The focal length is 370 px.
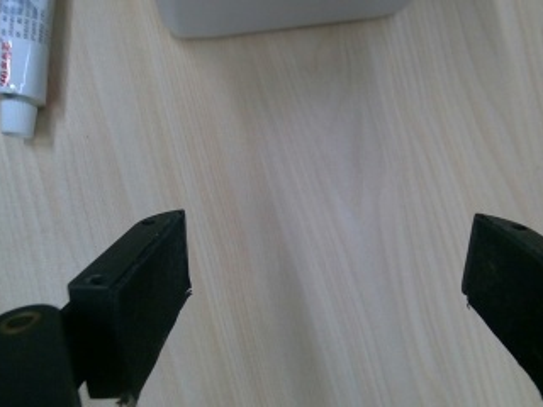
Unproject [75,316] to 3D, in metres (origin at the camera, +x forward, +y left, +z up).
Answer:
(0.066, 0.035, -0.020)

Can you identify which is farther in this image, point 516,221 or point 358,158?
point 516,221

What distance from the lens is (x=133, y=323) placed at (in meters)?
0.07

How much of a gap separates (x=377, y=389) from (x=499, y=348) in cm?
9.9

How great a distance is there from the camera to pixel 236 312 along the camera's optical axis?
22.1 cm

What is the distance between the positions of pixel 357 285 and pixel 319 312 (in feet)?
0.10

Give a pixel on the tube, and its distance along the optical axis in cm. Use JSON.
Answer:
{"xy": [21, 58], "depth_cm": 18.5}

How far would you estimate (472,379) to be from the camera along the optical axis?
253 mm

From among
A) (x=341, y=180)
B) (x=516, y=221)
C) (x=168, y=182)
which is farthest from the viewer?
(x=516, y=221)

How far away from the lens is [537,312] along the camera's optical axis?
71mm

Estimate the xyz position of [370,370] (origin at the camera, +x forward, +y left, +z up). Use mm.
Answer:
(237, -65, -109)

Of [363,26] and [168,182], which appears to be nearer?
[168,182]

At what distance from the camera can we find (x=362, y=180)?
239 mm

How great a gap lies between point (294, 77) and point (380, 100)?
6.1 cm

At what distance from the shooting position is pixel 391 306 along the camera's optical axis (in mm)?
241

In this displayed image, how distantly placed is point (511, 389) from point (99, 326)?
30.4 cm

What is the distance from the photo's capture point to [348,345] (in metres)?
0.23

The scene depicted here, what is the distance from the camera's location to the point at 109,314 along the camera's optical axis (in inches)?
2.59
